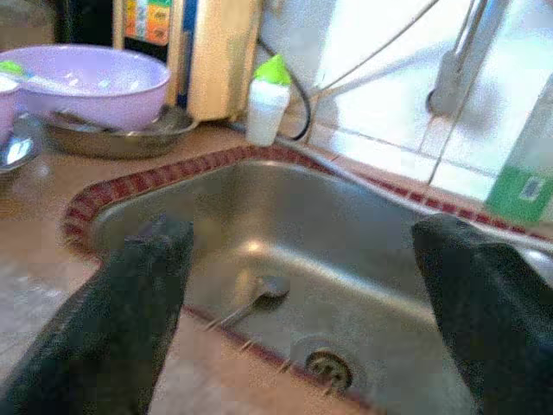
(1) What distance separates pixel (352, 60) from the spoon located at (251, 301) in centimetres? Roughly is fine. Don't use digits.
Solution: Thirty-six centimetres
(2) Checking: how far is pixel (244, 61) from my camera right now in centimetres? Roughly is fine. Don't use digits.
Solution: Fifty centimetres
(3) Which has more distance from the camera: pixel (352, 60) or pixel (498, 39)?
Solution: Pixel (352, 60)
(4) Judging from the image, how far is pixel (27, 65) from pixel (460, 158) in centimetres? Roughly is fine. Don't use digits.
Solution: Fifty-two centimetres
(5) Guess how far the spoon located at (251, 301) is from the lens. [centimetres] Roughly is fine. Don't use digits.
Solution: Forty-three centimetres
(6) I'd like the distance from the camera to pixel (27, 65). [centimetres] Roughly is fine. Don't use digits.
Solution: Thirty-two centimetres
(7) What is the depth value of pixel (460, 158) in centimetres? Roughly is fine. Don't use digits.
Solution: Forty-seven centimetres
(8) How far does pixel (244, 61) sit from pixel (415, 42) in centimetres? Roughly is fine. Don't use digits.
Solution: Twenty-three centimetres
